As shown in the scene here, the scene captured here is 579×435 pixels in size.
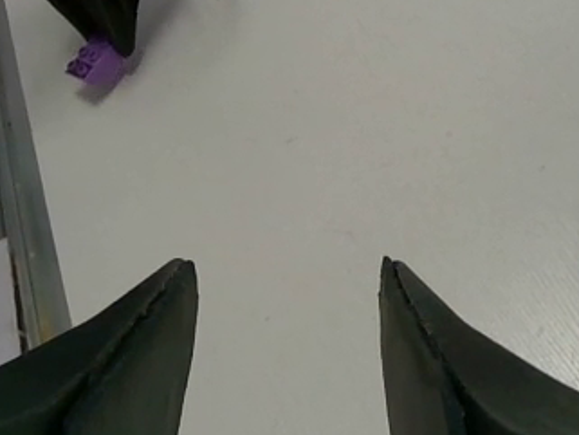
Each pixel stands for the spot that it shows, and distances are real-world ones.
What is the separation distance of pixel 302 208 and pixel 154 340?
398mm

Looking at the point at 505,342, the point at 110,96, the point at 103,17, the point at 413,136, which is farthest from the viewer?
the point at 110,96

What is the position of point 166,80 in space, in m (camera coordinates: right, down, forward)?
(-0.108, -0.121, 0.625)

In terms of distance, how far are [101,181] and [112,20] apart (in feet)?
0.449

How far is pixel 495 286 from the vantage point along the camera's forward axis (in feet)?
1.414

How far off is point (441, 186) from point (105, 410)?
1.356 feet

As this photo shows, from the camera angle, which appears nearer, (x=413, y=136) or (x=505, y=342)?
(x=505, y=342)

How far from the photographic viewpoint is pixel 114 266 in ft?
1.771

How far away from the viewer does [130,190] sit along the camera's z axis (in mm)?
573

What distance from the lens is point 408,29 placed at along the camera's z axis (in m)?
0.560

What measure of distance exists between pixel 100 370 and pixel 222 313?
401mm

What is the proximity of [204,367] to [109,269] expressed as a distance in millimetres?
121

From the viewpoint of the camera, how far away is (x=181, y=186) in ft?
1.827

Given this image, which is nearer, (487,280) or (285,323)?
(487,280)

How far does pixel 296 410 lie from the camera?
0.435 metres

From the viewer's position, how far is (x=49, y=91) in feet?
2.211

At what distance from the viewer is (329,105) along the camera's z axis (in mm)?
548

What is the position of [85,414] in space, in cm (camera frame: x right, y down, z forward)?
(-2.3, 2.2, 8.1)

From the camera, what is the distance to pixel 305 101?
1.831ft

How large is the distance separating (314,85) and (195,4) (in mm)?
179

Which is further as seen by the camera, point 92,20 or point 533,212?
point 92,20

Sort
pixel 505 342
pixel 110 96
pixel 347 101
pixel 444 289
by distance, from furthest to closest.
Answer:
pixel 110 96 > pixel 347 101 > pixel 444 289 > pixel 505 342

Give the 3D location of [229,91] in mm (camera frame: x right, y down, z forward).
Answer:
(-50, -106, 593)
